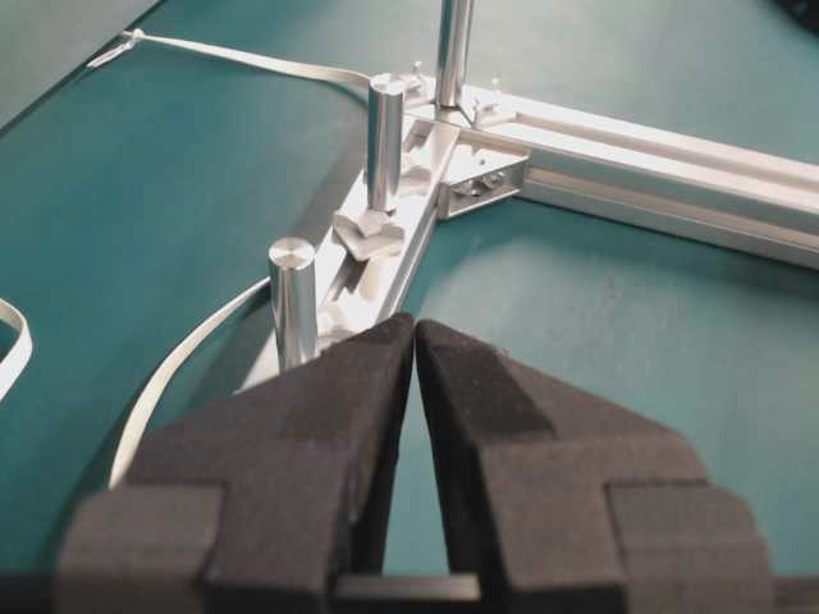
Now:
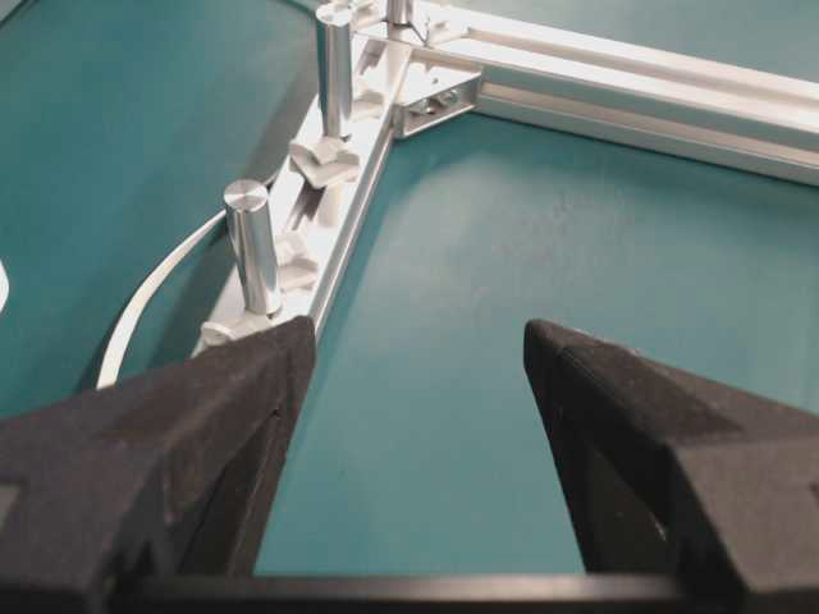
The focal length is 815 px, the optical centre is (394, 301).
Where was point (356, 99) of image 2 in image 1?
[403, 174]
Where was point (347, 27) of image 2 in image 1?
[400, 97]
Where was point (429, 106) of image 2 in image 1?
[474, 188]
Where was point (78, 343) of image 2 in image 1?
[98, 412]
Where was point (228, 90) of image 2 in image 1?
[269, 166]
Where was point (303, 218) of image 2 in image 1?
[344, 290]
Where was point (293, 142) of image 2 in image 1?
[337, 213]
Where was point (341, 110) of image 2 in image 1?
[387, 184]
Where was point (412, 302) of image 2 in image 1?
hidden
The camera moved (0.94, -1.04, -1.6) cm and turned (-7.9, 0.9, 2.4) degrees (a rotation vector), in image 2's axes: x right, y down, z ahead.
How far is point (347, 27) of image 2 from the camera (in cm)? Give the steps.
In image 1: (400, 97)
Lens distortion: small
Without the rotation = (400, 97) rotated by (7.9, -0.9, -2.4) degrees = (376, -27)
Shift in y = -27 - 27 = -54 px
Pixels from centre = -27 - 301 = -328 px
Depth = (focal length * move down - pixels from centre * move ahead) / shift = (815 * (-1.04) - (-328) * (-1.6)) / (-54) = (-847.6 - 524.8) / (-54) = -1372.4 / (-54) = 25.4 cm
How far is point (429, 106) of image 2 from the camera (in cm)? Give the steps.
In image 1: (474, 188)
Lens distortion: small
Without the rotation = (474, 188) rotated by (7.9, -0.9, -2.4) degrees = (456, 68)
Shift in y = 68 - 106 = -38 px
Pixels from centre = 68 - 301 = -233 px
Depth = (focal length * move down - pixels from centre * move ahead) / shift = (815 * (-1.04) - (-233) * (-1.6)) / (-38) = (-847.6 - 372.8) / (-38) = -1220.4 / (-38) = 32.1 cm
